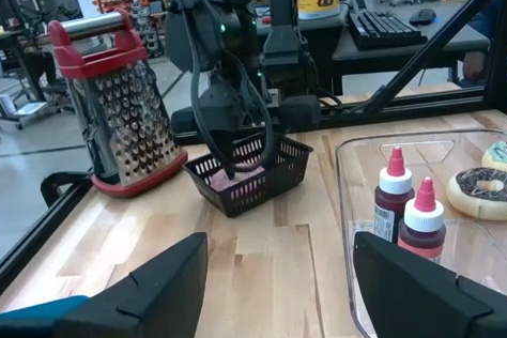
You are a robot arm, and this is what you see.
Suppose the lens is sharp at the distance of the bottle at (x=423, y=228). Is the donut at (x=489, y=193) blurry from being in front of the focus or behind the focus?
behind the focus
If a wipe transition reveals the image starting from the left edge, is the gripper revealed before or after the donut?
before
